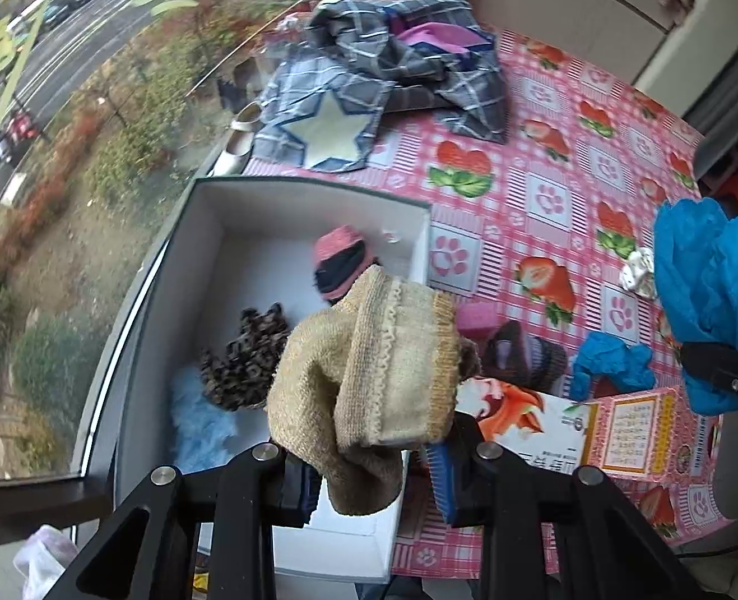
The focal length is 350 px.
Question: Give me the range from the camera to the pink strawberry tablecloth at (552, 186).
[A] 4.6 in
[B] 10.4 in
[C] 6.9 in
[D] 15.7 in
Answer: [D]

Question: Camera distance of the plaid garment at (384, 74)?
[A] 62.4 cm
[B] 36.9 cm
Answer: [B]

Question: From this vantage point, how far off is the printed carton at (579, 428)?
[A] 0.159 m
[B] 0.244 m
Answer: [B]

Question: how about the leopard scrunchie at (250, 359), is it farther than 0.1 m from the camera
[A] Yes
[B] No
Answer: [A]

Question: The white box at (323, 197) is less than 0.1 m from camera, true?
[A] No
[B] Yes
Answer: [A]

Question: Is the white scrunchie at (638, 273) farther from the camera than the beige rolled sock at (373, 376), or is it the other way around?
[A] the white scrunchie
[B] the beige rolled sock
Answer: [A]

